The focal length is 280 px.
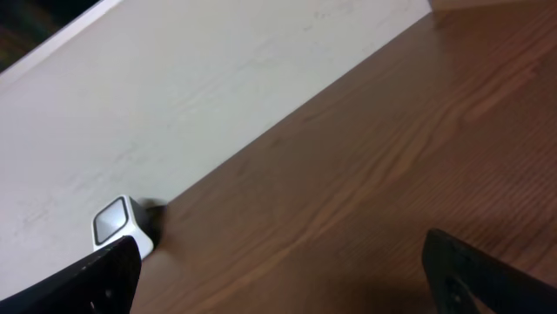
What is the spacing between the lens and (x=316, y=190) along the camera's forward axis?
1.251 ft

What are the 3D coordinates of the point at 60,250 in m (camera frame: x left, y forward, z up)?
(0.472, 0.612, -0.208)

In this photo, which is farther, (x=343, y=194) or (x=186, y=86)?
(x=186, y=86)

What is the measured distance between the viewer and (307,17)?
0.566 meters

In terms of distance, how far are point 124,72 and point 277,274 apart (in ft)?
1.487

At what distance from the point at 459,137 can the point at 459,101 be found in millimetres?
71

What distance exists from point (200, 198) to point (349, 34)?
0.460 meters

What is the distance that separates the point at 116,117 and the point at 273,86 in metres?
0.318

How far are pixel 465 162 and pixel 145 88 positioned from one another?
52.8 cm

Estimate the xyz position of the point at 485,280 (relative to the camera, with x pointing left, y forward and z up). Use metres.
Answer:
(-0.052, 0.070, -0.031)

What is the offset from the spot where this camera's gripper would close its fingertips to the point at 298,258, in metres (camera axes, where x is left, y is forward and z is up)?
(-0.026, 0.217, -0.079)

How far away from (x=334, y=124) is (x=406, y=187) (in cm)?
20.7

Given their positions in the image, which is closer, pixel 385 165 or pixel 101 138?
pixel 385 165

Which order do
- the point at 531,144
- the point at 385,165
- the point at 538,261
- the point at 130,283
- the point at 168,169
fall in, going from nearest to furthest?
the point at 130,283 < the point at 538,261 < the point at 531,144 < the point at 385,165 < the point at 168,169

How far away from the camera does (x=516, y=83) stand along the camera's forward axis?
0.326 m

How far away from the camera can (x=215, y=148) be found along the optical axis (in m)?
0.616

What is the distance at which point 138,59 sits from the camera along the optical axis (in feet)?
1.707

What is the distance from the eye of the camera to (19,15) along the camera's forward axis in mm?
495

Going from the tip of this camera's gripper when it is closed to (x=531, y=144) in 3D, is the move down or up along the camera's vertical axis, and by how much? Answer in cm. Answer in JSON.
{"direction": "up", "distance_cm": 4.5}

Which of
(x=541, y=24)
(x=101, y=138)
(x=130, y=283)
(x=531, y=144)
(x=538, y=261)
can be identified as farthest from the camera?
(x=101, y=138)

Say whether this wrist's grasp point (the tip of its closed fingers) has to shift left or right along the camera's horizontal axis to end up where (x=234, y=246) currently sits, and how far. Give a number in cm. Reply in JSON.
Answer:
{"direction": "left", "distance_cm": 5.7}

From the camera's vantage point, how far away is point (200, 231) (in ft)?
1.531

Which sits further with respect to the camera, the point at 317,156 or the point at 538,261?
the point at 317,156

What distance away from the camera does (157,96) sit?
1.805ft

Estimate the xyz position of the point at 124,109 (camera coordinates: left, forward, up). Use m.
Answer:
(0.292, 0.543, 0.090)

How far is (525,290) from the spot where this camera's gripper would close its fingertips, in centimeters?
6.4

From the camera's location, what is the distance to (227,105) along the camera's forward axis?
589mm
